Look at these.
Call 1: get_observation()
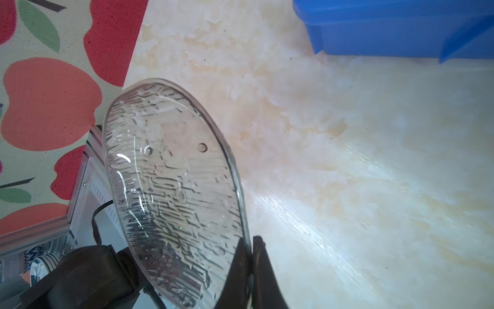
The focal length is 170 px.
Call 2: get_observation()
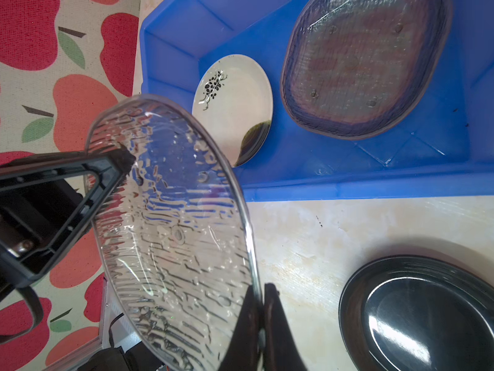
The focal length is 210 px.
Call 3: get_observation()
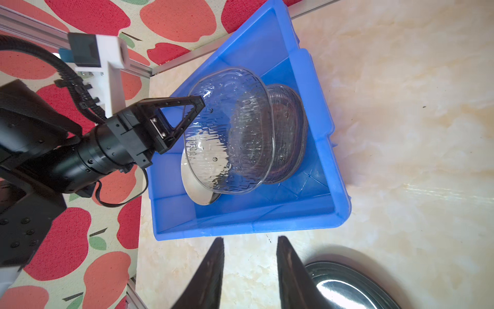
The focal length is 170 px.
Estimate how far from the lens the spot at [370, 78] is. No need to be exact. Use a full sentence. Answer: The range from the camera to the spot at [370, 78] is 0.22 m.
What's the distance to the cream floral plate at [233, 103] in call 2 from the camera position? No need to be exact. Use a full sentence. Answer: Looking through the camera, the cream floral plate at [233, 103] in call 2 is about 0.31 m away.
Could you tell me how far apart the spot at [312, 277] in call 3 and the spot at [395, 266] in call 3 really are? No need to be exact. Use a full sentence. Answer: The spot at [312, 277] in call 3 and the spot at [395, 266] in call 3 are 0.10 m apart.
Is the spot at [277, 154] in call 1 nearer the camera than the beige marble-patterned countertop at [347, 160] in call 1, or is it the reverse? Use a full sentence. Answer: Of the beige marble-patterned countertop at [347, 160] in call 1 and the spot at [277, 154] in call 1, the one nearer the lens is the beige marble-patterned countertop at [347, 160] in call 1.
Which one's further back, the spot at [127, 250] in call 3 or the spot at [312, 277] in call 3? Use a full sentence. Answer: Between the spot at [127, 250] in call 3 and the spot at [312, 277] in call 3, the more distant from the lens is the spot at [127, 250] in call 3.
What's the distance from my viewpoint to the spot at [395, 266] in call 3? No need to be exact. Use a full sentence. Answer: Measured from the camera, the spot at [395, 266] in call 3 is 0.20 m away.
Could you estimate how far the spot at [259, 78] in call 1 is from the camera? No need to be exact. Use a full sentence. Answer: The depth of the spot at [259, 78] in call 1 is 0.22 m.
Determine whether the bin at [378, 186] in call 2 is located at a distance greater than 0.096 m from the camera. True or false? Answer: True.
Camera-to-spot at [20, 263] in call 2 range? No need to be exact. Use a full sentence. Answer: The distance from the camera to the spot at [20, 263] in call 2 is 0.13 m.
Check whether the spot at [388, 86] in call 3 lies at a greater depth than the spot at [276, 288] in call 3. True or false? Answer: False.
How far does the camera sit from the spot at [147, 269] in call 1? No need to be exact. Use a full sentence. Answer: From where the picture was taken, the spot at [147, 269] in call 1 is about 0.15 m away.
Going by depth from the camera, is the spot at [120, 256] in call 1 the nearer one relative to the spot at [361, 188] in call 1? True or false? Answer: False.
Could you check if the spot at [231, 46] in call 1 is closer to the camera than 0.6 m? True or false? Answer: True.
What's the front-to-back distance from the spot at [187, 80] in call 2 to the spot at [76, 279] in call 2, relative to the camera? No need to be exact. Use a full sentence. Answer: Measured from the camera, the spot at [76, 279] in call 2 sits behind the spot at [187, 80] in call 2 by 0.28 m.
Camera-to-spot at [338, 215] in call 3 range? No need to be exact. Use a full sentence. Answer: The depth of the spot at [338, 215] in call 3 is 0.15 m.
